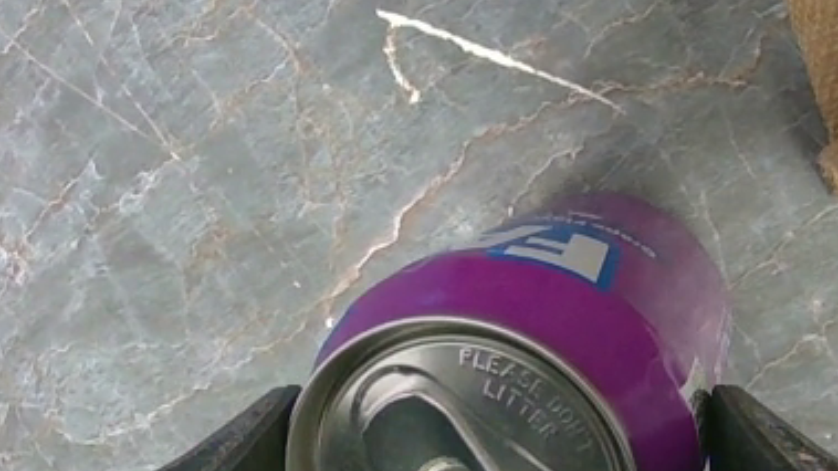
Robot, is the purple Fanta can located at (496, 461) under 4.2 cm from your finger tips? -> yes
